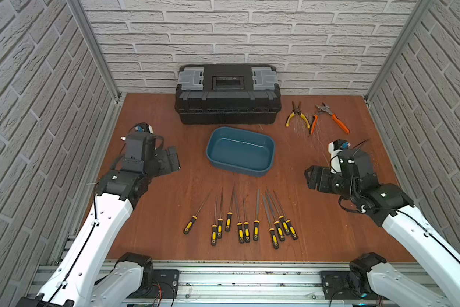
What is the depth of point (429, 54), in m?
0.907
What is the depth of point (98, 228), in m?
0.460
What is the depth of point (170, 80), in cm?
119.9
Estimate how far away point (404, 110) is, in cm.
103.1
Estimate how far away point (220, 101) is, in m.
1.009
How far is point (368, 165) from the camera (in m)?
0.594
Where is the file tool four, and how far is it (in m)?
(230, 213), 0.881 m
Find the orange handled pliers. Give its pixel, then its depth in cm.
(323, 108), 118.0 cm
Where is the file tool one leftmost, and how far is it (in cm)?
(187, 229), 84.5 cm
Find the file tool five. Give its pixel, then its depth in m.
(241, 230), 0.842 m
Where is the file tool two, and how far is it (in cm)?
(214, 227), 85.0 cm
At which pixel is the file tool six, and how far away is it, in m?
(246, 238), 0.823 m
